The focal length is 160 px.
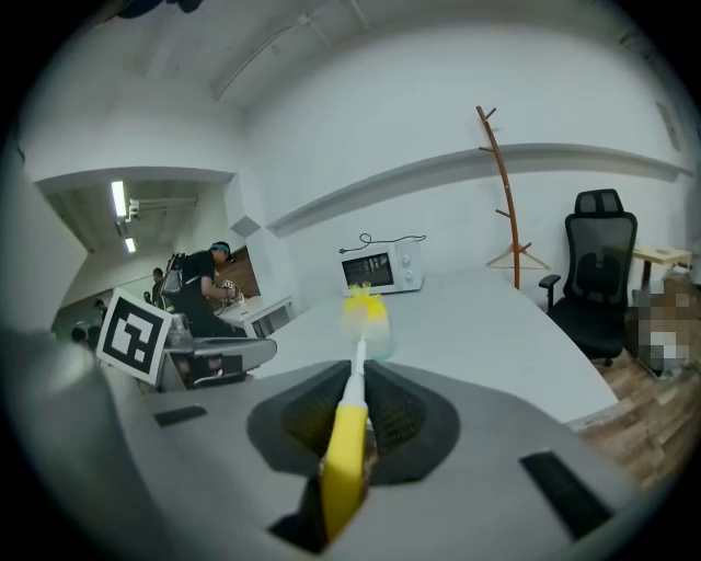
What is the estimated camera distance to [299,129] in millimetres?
1110

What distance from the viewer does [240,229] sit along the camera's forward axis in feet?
5.087

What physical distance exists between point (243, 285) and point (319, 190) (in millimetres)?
1930

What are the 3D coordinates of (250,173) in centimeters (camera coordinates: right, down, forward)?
(-110.6, -110.2, 139.9)

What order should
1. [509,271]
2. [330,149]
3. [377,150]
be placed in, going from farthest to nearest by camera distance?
[330,149]
[377,150]
[509,271]

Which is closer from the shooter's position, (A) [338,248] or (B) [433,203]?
(B) [433,203]

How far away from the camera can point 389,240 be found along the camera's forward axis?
1204 millimetres

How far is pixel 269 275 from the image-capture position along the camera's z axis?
5.306 feet

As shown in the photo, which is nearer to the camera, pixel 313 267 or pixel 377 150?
pixel 377 150

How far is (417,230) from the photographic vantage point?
1102 mm

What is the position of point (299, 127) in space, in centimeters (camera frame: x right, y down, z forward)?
(-48.7, -131.2, 110.5)

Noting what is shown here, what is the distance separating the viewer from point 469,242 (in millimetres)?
977

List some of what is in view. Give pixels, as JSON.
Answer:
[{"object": "cup", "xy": [382, 339]}, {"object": "brush", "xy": [347, 439]}]

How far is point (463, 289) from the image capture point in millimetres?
639

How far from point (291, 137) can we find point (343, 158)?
2.040ft

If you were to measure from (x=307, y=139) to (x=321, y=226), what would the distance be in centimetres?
76.1

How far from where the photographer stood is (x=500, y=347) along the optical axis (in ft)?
0.920

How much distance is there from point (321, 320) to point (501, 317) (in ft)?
2.164
